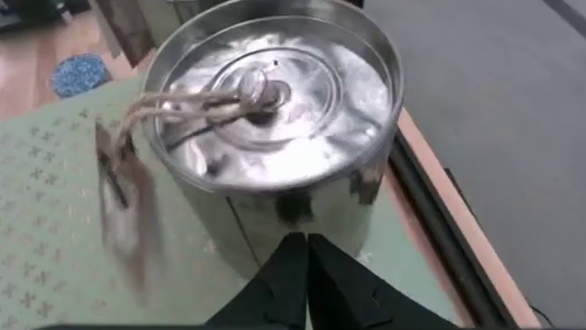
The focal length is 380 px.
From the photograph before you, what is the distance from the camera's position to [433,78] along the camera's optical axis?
61.74 inches

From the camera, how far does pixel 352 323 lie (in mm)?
62

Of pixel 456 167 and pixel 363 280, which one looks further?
pixel 456 167

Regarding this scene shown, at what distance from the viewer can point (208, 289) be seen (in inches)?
6.56

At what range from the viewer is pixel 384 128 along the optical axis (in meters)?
0.110

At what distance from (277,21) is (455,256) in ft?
0.828

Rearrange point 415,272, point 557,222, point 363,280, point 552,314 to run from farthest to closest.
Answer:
point 557,222
point 552,314
point 415,272
point 363,280

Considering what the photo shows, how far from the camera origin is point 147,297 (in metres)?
0.165

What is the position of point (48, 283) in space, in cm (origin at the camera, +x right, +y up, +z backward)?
(-11.7, -5.7, -17.0)

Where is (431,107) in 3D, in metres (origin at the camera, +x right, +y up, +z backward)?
(0.525, 0.219, -1.485)

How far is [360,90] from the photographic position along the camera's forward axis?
11.8 centimetres

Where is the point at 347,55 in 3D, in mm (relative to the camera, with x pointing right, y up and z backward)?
(18, 36, -127)

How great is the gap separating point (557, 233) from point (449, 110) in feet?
1.809

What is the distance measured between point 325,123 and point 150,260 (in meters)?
0.116

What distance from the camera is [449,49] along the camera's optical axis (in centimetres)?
166.6

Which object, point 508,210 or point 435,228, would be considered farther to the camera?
point 508,210

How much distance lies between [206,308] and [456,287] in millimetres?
224

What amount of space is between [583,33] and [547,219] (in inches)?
38.06

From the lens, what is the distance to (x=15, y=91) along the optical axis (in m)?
0.469

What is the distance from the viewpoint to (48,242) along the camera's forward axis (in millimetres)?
182

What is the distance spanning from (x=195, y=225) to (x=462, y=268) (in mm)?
223

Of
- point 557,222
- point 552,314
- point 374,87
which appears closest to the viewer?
point 374,87

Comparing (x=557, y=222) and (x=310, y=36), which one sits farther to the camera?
(x=557, y=222)
